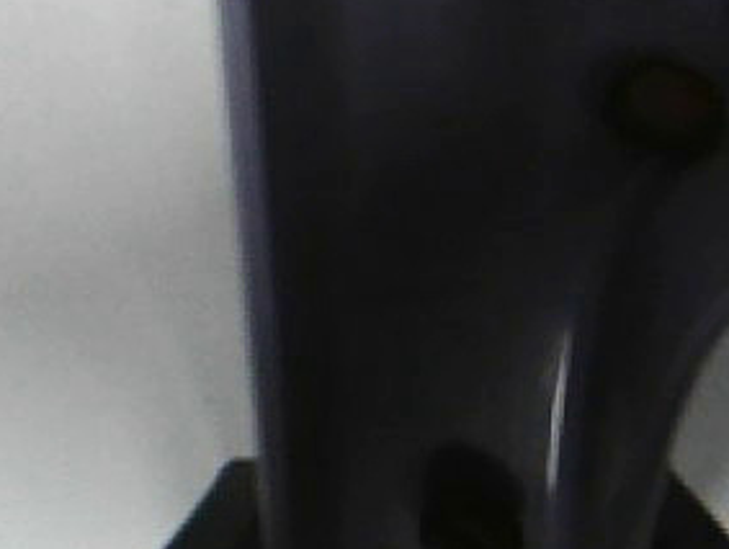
depth of point column 544, row 14
Reply in plain English.
Answer: Roughly 108 mm from the viewpoint.
Where along the depth axis is point column 114, row 29, counting from the camera? Reply in plain English.
Answer: The camera is 113 mm from point column 114, row 29.
Camera-to-point column 446, row 24 range? Reply in plain English.
Answer: Around 108 mm.
Under 280 mm from the camera, point column 379, row 341? Return a boolean.
Answer: True
Based on this photo, what's the distance between point column 122, row 349 and point column 544, row 14? Reply in plain English.
Answer: The distance is about 55 mm.
Can you measure point column 379, row 341 to point column 446, row 24? Reply in plain English.
Answer: Somewhere around 31 mm.
Estimate the true distance between point column 181, row 192 and point column 114, row 29. Reply in plain English.
Answer: I get 17 mm.
distance from camera to point column 181, row 192? Reply in plain English.
Answer: 121 mm from the camera.
